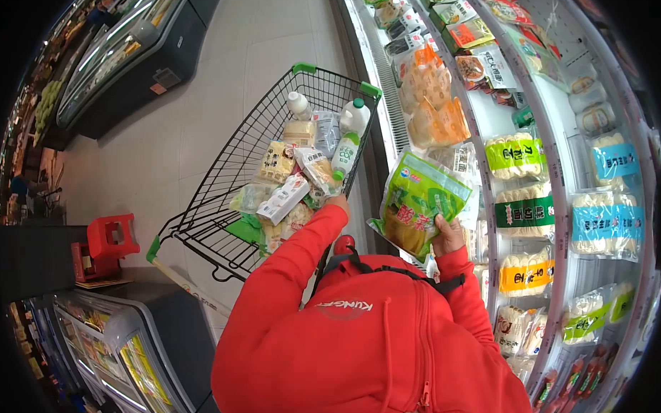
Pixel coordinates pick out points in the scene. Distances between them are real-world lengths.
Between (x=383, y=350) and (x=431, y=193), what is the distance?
1.046 feet

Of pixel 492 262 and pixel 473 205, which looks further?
pixel 473 205

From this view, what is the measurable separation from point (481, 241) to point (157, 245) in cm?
117.0

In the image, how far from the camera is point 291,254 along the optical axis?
1.414ft

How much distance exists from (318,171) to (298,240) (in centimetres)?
41.7

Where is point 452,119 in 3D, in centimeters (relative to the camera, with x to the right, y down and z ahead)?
(49.1, -36.2, 75.3)

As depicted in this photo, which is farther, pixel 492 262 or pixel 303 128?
pixel 303 128

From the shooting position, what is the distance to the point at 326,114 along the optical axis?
35.37 inches

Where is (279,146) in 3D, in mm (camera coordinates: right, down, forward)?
(-205, -242, 849)

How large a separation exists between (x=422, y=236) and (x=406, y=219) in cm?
5.6

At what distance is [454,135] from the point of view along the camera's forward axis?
75.2cm

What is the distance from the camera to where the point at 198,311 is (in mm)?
866

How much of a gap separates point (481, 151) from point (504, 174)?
0.395ft

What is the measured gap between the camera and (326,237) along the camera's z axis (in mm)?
504

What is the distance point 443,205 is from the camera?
1.320 feet

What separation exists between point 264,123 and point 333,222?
499 mm

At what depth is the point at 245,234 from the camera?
2.327ft

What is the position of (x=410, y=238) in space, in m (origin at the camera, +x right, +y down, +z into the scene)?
(0.171, 0.067, 0.447)

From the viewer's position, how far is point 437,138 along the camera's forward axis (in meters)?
0.781

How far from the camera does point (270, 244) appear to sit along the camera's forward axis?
70.8 centimetres
